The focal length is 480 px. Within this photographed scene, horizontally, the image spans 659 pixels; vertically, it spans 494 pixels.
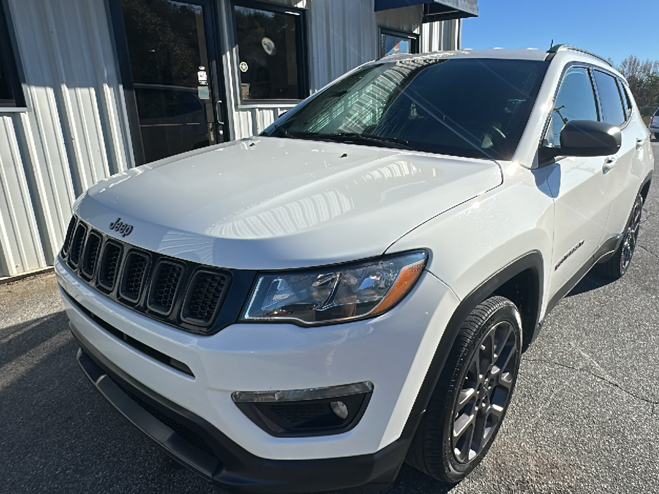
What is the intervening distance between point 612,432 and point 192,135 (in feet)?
15.6

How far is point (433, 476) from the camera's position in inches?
70.5

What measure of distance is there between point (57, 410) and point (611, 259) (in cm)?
409

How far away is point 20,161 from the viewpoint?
166 inches

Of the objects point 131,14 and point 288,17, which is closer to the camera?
point 131,14

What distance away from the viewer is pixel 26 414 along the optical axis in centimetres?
253

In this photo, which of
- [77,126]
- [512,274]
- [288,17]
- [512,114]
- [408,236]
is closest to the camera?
[408,236]

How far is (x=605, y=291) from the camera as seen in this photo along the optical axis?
3854 mm

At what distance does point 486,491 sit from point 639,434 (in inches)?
35.0

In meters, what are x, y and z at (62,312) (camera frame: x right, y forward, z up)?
(-1.92, 3.65, -0.48)

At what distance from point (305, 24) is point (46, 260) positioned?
4072mm

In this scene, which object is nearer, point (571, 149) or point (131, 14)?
point (571, 149)

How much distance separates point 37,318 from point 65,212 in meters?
1.28

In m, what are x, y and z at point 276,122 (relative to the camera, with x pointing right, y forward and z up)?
(-0.32, 3.03, 0.77)

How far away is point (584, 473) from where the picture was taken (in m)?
1.97

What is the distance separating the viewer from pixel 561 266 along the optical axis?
2.41 meters

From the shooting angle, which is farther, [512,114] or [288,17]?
[288,17]

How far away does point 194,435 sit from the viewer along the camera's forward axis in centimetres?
161

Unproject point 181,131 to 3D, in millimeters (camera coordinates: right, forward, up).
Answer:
(-1551, 5276, 1225)

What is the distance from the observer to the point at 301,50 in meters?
6.28

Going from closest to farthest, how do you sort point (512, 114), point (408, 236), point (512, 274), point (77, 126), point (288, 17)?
point (408, 236)
point (512, 274)
point (512, 114)
point (77, 126)
point (288, 17)

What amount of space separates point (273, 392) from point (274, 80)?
17.5 feet

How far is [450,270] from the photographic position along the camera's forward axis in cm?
153
